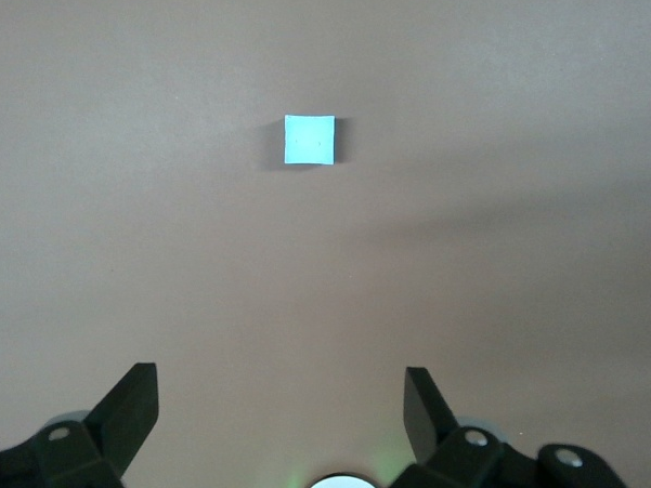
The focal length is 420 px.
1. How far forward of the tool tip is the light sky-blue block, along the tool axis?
38.6 centimetres
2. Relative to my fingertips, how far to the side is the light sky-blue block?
Right by 1.0 centimetres
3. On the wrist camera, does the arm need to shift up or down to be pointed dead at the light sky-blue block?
Up
